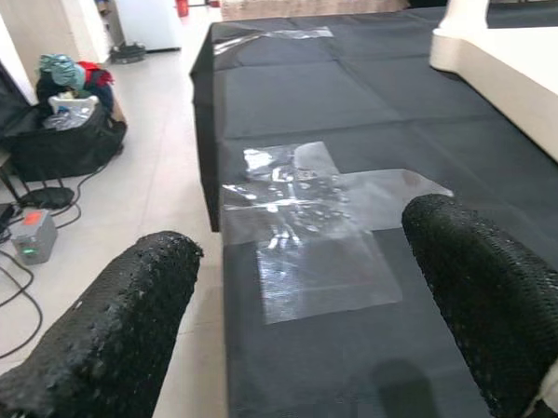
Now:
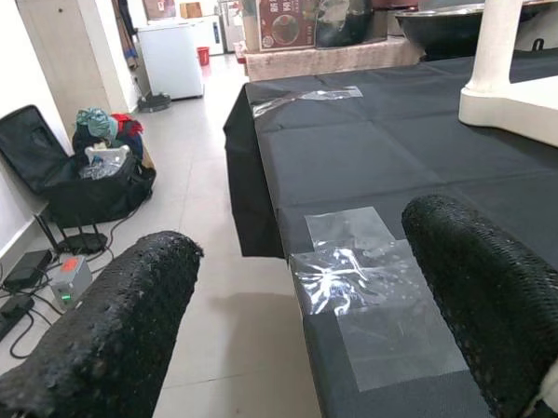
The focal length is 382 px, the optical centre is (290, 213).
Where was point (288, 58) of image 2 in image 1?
[265, 3]
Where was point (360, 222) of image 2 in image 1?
[306, 155]
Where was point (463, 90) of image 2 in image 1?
[435, 30]
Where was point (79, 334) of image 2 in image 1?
on the gripper
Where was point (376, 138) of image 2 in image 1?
[340, 77]
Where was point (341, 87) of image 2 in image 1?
[311, 28]
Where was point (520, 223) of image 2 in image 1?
[475, 160]
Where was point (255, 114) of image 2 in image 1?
[216, 52]
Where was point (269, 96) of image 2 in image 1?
[233, 34]
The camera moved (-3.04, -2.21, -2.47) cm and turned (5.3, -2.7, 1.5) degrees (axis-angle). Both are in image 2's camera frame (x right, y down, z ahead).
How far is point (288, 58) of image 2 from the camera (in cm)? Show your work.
In image 1: (265, 3)
Lens distortion: small
Corrected for the turn = (265, 3) rotated by (-5.3, 2.7, -1.5) degrees = (279, 48)
Parallax in y = 48 - 58 = -10 px
Pixels from centre = 48 - 213 = -165 px
Depth = (focal length * move down - pixels from centre * move ahead) / parallax = (382 * (-2.21) - (-165) * (-2.47)) / (-10) = (-844.22 - 407.55) / (-10) = -1251.77 / (-10) = 125.2 cm
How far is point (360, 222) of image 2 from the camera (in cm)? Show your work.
In image 1: (306, 155)
Lens distortion: small
Corrected for the turn = (306, 155) rotated by (-5.3, 2.7, -1.5) degrees = (323, 190)
Parallax in x = 323 - 360 = -37 px
Pixels from centre = 323 - 290 = 33 px
Depth = (focal length * move right - pixels from centre * move ahead) / parallax = (382 * (-3.04) - 33 * (-2.47)) / (-37) = (-1161.28 - (-81.51)) / (-37) = -1079.77 / (-37) = 29.2 cm
